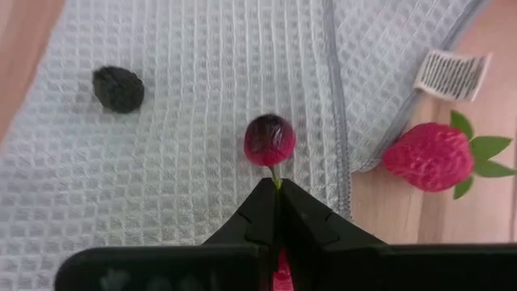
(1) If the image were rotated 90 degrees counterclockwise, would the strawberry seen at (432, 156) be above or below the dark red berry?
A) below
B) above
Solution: B
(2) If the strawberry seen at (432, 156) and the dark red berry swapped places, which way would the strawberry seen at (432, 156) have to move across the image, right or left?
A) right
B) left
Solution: B
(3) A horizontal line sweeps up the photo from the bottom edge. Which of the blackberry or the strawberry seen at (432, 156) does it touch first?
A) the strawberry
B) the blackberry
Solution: A
